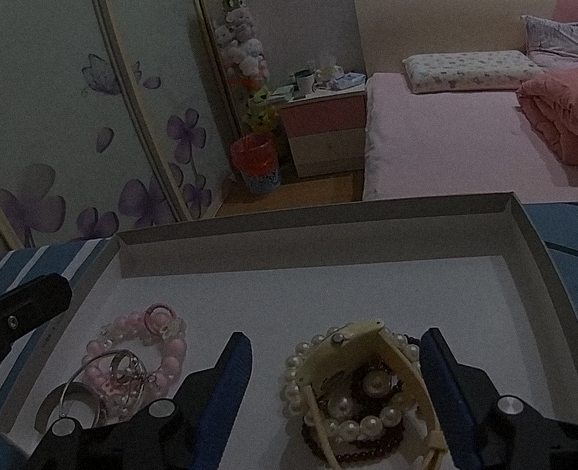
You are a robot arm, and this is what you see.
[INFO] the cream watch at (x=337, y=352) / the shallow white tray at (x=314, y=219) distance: 12.0 cm
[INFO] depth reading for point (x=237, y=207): 195.4 cm
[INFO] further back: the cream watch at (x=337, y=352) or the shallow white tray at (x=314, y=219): the shallow white tray
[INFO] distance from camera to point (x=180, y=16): 162.4 cm
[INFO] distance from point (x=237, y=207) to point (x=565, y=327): 188.5 cm
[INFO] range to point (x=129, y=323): 23.1 cm
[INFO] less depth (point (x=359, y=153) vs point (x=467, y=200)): point (x=467, y=200)
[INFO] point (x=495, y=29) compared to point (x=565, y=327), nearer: point (x=565, y=327)
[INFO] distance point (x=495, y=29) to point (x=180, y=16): 170.9 cm
